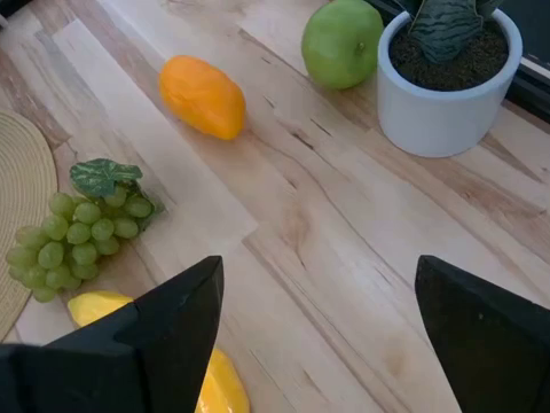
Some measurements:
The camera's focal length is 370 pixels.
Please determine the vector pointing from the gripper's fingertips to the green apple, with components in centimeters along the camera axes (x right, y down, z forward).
(3.5, -16.2, 19.2)

